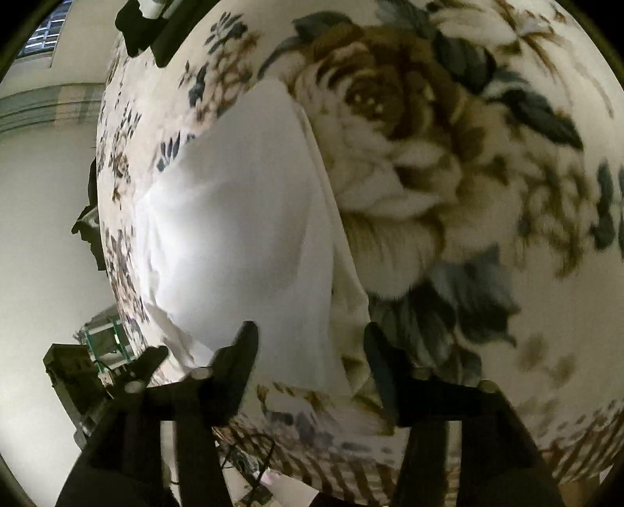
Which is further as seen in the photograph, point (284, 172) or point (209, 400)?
point (284, 172)

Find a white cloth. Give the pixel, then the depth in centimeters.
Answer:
[242, 218], 17.5 centimeters

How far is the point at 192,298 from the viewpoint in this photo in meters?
0.229

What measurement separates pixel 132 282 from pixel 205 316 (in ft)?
1.004

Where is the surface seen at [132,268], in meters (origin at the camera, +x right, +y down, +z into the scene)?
(-0.340, 0.007, 0.372)

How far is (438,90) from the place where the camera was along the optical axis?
9.4cm

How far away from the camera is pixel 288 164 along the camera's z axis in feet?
0.490

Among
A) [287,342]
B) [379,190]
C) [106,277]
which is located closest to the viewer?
[379,190]

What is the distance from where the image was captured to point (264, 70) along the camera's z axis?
147mm

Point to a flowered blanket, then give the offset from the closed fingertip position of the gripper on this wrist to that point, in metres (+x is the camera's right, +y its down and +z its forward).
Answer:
(449, 164), offset (0.072, -0.089, -0.027)

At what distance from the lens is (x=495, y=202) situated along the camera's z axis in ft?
0.305

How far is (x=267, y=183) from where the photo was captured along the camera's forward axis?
159 millimetres

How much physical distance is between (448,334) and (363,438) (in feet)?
0.405

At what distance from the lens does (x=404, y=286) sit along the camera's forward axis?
128 mm

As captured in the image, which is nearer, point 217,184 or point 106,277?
point 217,184

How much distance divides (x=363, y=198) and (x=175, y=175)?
20.5 centimetres

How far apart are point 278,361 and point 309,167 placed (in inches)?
5.91

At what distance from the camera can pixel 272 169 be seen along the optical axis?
15.5cm

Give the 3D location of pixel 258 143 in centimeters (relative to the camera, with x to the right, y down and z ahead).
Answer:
(-3.7, -8.8, 15.8)
